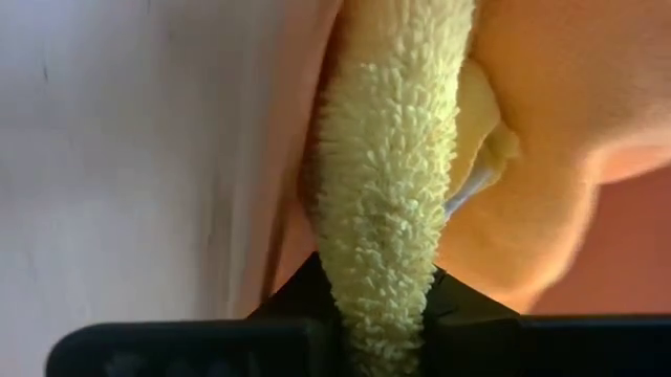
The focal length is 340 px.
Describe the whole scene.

A fluffy yellow cloth runs down the middle of the view to the black gripper at the bottom edge. Behind it are blurry orange shapes and a reddish area on the right, with a pale grey surface on the left.

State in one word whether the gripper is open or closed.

Closed

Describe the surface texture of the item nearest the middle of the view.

It has a fuzzy, looped pile made of many small raised tufts.

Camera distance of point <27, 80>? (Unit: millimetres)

It's roughly 84 millimetres from the lens.

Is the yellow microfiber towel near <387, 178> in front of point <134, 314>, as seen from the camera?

Yep.

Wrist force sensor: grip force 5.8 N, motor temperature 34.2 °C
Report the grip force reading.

The grip force is 5.8 N.

